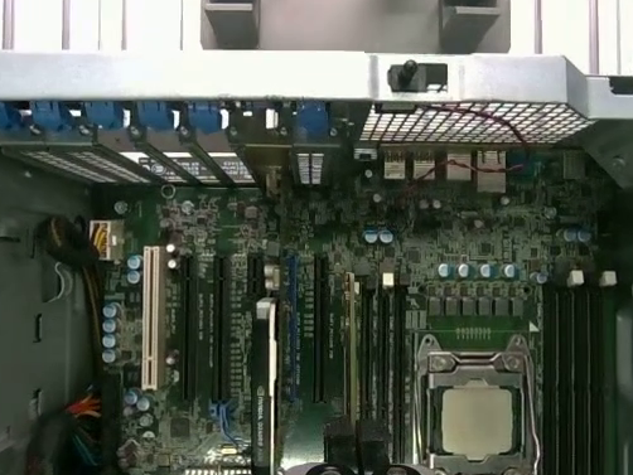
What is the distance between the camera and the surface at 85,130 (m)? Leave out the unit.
0.204
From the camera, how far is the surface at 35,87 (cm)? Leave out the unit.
16.3
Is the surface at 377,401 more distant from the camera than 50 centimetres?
No.
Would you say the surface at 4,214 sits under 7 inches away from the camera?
No.
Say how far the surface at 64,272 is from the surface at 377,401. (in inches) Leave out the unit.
7.7
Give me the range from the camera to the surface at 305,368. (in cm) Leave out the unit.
30.8
